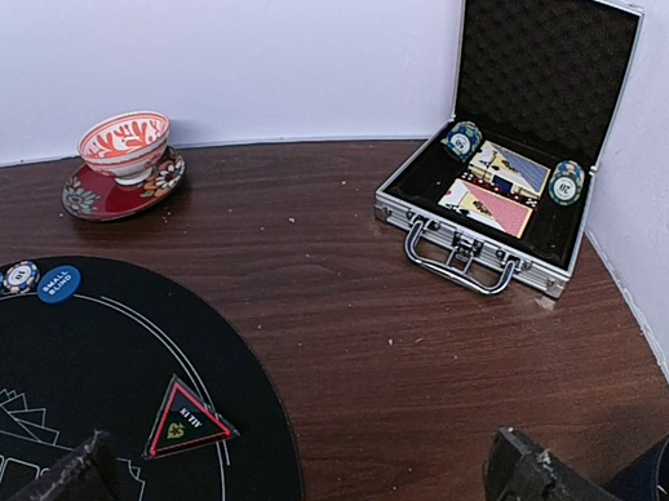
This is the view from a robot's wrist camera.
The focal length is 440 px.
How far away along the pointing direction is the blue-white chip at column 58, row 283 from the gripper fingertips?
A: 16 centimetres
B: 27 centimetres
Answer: B
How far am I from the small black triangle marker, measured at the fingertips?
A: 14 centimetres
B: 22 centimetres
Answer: B
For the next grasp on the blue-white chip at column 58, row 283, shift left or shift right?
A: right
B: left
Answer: B
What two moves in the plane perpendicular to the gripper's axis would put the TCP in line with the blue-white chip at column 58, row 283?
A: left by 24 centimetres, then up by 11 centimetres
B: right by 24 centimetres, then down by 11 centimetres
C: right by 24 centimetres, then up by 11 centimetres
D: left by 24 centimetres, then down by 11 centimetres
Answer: D
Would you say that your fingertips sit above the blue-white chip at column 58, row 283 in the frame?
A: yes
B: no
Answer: B
